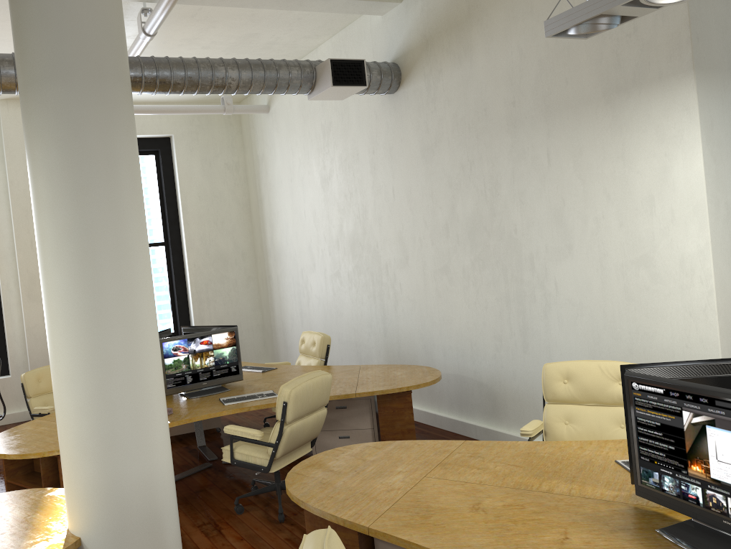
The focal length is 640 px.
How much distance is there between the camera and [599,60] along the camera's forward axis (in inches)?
193

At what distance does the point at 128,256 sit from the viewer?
8.90ft

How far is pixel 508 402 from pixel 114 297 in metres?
4.18

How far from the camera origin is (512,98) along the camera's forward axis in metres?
5.56

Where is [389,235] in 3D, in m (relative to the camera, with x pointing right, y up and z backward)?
(0.25, 0.43, -7.14)

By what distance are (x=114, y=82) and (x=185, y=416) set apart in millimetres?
2886

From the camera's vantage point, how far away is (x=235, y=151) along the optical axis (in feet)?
32.9

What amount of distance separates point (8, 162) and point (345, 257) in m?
4.74

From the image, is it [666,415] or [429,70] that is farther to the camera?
[429,70]

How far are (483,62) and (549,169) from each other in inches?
46.0

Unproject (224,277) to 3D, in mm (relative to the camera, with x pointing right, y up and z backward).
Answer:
(-2214, -51, -9880)

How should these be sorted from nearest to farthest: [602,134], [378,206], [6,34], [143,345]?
1. [143,345]
2. [602,134]
3. [6,34]
4. [378,206]

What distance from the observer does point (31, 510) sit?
9.84 feet

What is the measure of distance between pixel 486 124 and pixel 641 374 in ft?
11.5

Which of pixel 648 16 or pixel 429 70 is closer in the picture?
pixel 648 16

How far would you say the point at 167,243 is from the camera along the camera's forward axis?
969 centimetres

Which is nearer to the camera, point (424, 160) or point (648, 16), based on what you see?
point (648, 16)

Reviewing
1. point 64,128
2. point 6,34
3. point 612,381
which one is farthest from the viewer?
point 6,34

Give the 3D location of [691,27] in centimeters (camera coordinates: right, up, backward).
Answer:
(196, 152, -439)

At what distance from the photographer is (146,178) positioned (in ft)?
56.8

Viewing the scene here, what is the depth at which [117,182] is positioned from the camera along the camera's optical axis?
269 cm

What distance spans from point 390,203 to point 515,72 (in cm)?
203

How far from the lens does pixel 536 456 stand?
3502 mm
